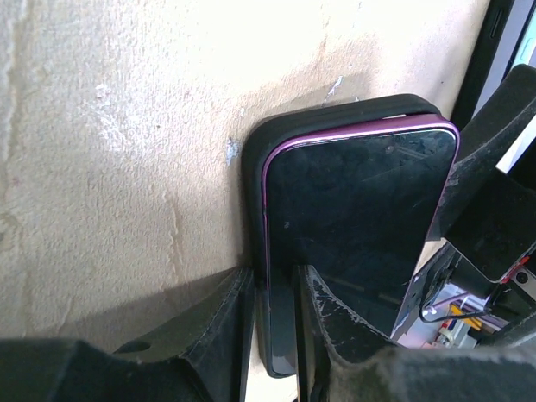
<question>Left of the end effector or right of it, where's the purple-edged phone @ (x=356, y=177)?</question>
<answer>right</answer>
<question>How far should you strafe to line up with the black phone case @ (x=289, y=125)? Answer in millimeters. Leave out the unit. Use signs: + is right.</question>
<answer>+6</answer>
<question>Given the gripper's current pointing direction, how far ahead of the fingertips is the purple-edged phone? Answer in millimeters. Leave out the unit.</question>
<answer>16</answer>
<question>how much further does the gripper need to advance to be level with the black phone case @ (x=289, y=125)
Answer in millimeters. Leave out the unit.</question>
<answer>17</answer>
